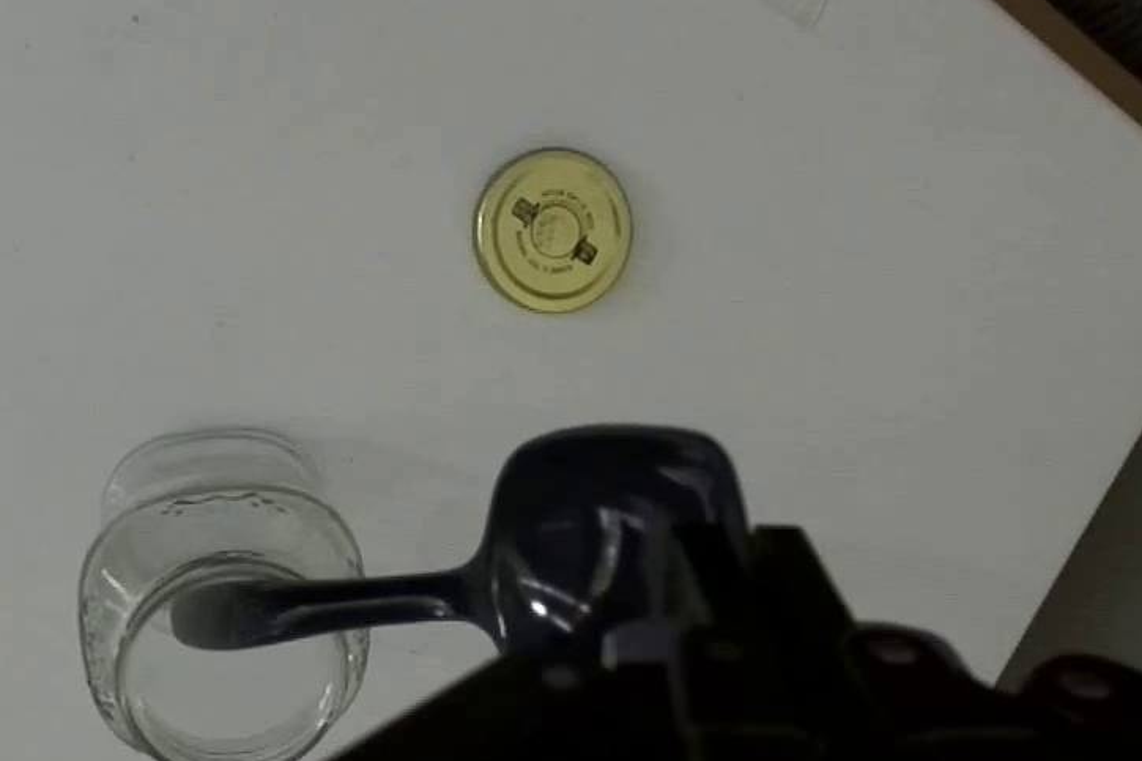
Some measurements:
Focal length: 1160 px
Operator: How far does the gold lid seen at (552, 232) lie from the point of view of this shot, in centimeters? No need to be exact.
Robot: 47
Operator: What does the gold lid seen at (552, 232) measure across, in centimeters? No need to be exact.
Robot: 7
